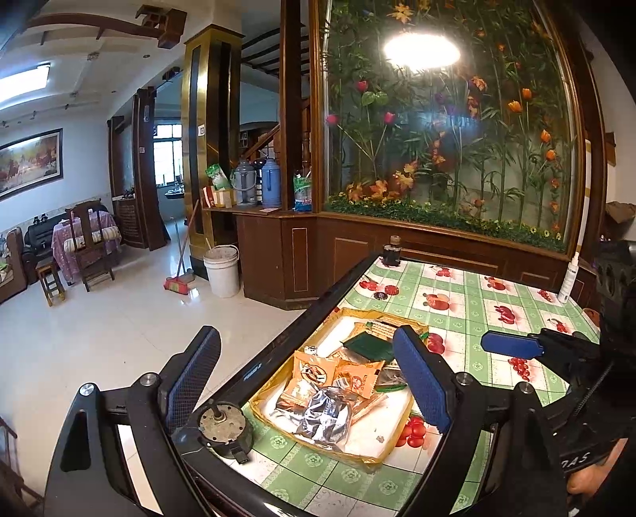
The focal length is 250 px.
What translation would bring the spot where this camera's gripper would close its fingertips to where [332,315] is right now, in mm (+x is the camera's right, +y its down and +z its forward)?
(54, 78, 365)

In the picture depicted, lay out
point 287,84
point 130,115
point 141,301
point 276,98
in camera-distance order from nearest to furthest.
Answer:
point 287,84, point 141,301, point 130,115, point 276,98

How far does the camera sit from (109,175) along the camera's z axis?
339.8 cm

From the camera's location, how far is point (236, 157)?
6.843 feet

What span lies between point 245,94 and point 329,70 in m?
3.527

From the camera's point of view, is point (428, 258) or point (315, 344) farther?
point (428, 258)

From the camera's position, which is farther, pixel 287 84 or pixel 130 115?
pixel 130 115

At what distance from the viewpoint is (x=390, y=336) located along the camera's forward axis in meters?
0.393

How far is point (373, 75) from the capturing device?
1165 mm

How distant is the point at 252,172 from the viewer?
5.579 feet

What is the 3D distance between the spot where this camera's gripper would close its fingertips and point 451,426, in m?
0.092

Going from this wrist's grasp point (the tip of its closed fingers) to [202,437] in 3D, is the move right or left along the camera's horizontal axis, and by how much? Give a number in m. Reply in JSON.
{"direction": "left", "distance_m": 0.117}

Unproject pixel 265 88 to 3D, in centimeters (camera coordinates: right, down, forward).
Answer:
(-76.9, -330.7, 381.8)

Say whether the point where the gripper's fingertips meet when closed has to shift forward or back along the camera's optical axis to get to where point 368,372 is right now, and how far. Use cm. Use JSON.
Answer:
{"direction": "forward", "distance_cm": 15.6}

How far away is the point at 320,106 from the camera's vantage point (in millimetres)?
1384

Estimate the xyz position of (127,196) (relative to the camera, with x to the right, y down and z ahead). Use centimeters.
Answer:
(-304.5, -109.5, 326.0)

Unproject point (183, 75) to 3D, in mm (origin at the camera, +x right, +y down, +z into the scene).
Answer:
(-1226, -1859, 1698)

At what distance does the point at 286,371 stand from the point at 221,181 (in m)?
1.866

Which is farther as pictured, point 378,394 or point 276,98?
point 276,98

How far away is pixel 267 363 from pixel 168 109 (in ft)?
18.736

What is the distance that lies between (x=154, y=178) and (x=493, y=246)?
13.283 ft

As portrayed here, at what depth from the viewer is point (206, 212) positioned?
205.3 cm

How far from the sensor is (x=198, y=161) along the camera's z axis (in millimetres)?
1923

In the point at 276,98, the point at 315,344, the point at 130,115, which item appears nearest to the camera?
the point at 315,344

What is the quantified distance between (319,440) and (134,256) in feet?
12.410

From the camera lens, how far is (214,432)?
8.42 inches

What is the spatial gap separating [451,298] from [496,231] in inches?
38.41
